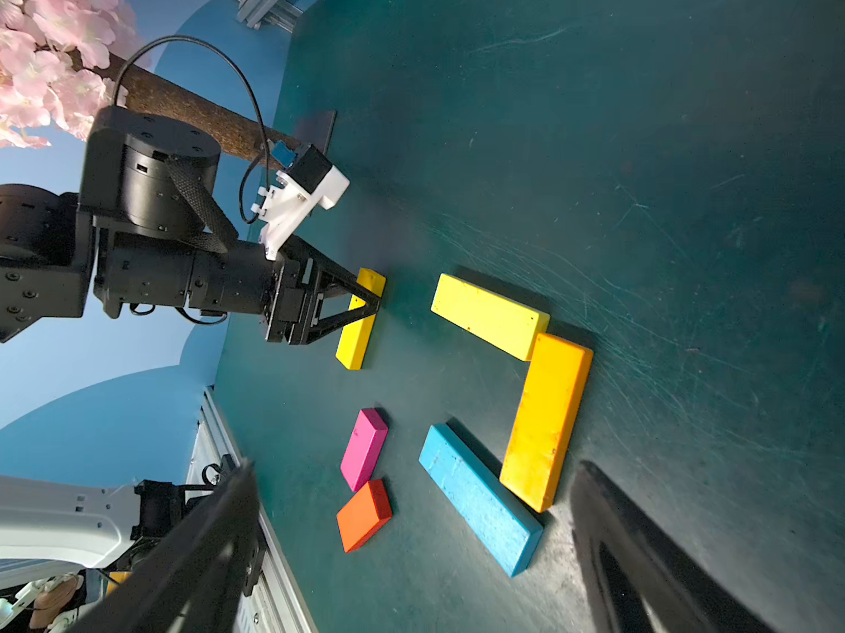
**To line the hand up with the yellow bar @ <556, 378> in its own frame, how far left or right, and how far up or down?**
Right: 8.4cm, then down: 4.9cm

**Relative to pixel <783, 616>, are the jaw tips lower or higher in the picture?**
Higher

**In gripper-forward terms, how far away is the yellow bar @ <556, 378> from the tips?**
About 10.4cm

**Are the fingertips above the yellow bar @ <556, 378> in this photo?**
No

